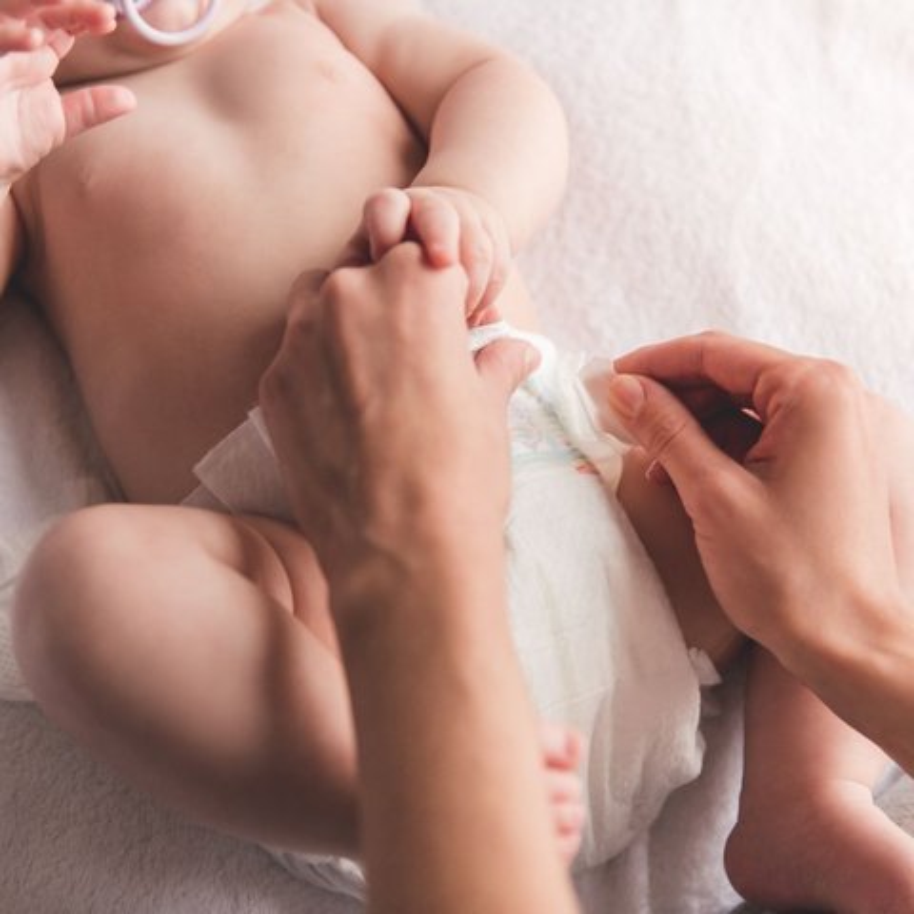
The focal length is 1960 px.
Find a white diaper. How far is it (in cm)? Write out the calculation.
Location: (556, 600)
Endpoints: (256, 410), (690, 779)
Span in pixels = √((690 − 256)² + (779 − 410)²) = 570 px
Actual span ≈ 21.0 cm
Distance from the camera = focal length × actual span / span in pixels = 1960 × 21.0 / 570 = 72.2 cm
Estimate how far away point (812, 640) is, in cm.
67.5
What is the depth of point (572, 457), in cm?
75.8
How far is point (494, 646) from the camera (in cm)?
57.3
